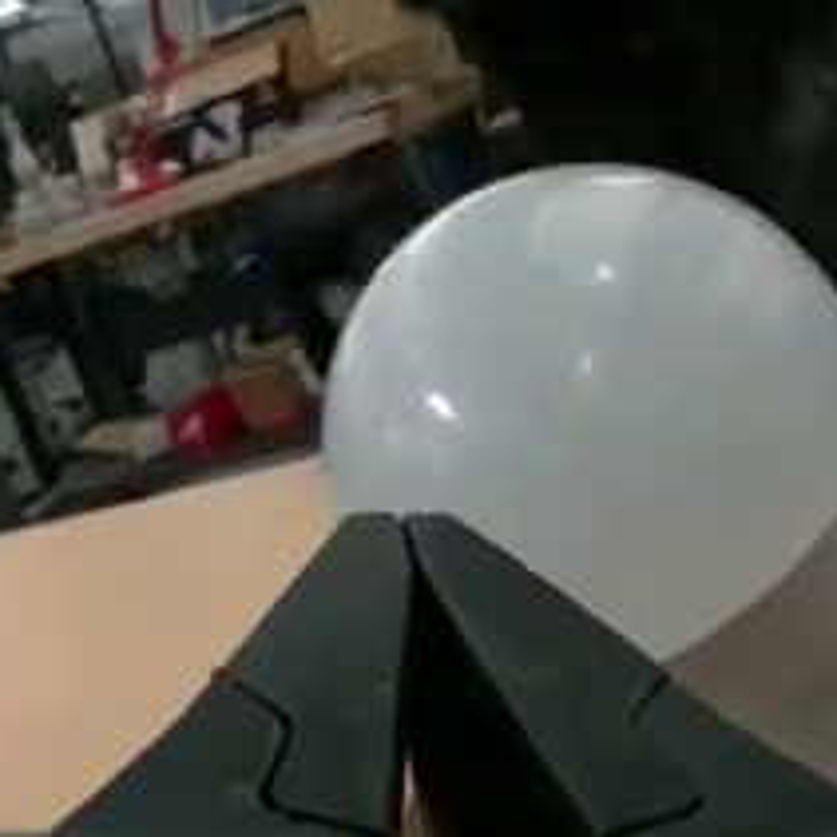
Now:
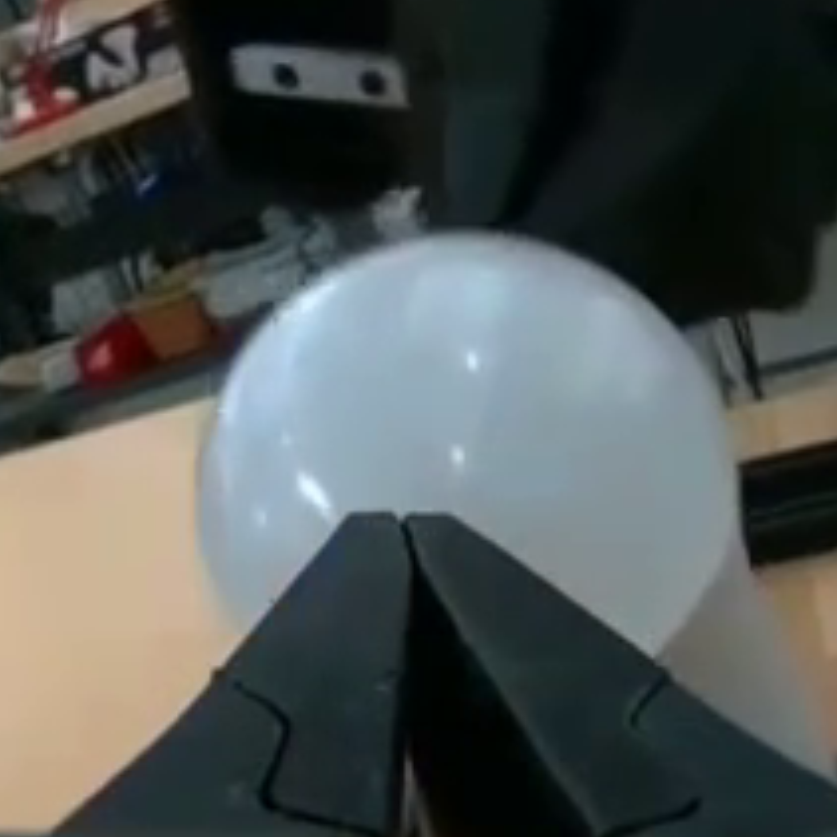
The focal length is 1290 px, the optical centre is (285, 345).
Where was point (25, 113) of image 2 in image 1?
[130, 183]
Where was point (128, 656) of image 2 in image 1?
hidden
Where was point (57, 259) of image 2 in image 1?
[152, 331]
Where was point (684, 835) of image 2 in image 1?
on the gripper
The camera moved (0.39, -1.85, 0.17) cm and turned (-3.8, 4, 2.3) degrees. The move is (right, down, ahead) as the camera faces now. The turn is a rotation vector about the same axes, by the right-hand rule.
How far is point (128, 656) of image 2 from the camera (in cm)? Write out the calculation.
In image 1: hidden, so can't triangulate
Estimated depth ≈ 76.1 cm
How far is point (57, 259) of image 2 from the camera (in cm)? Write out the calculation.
In image 1: (152, 331)
Lens distortion: small
Corrected for the turn = (152, 331) rotated by (3.8, -4, -2.3) degrees = (57, 252)
Shift in y = 252 − 259 = -7 px, too small to triangulate
Estimated depth ≈ 304.6 cm
